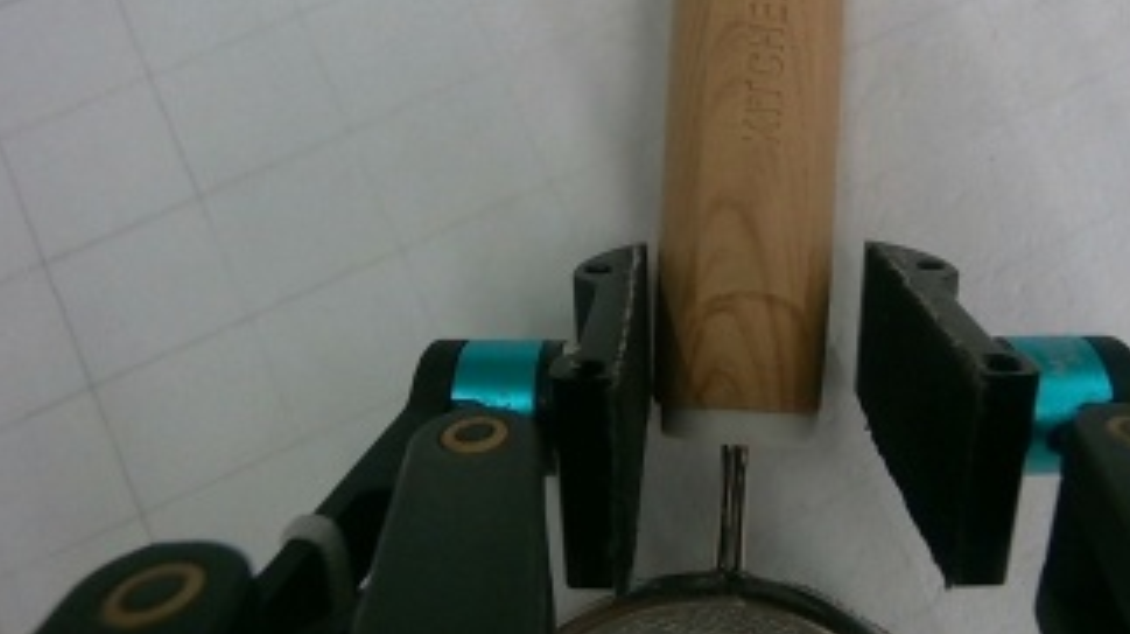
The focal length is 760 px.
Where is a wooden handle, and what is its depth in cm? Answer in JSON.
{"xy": [757, 8], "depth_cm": 9.0}
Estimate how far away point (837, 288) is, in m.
0.113
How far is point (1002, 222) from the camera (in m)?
0.114
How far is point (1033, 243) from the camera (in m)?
0.114
